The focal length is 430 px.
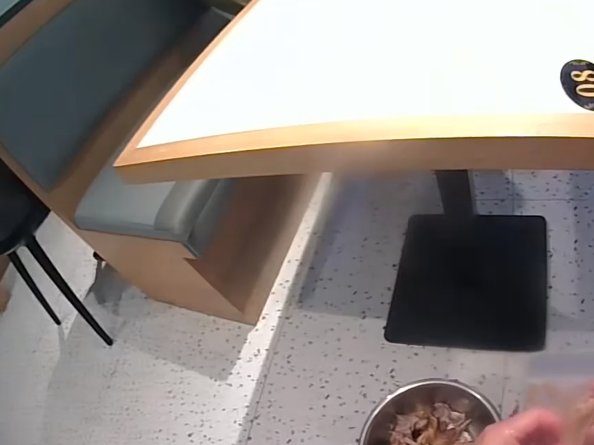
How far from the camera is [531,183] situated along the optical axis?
1.06 m

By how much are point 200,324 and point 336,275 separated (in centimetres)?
43.1

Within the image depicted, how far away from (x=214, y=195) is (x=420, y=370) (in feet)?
1.98

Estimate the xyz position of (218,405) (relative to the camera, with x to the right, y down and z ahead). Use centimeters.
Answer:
(-22.0, 48.2, 104.5)

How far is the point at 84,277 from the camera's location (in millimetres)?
1590

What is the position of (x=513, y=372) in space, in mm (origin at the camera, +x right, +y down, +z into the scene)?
(466, 330, 799)

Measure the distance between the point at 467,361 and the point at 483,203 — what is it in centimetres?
45.1

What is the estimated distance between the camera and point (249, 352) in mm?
1107

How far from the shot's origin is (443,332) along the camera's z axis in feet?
3.07

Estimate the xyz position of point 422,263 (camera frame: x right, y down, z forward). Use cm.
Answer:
(32.6, 10.7, 106.9)

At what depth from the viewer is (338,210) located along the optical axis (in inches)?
50.54

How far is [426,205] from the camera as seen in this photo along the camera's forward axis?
1197 mm

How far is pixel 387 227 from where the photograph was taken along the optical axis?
118.3 centimetres

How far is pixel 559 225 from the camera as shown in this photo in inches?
37.09

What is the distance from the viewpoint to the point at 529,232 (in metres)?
0.98
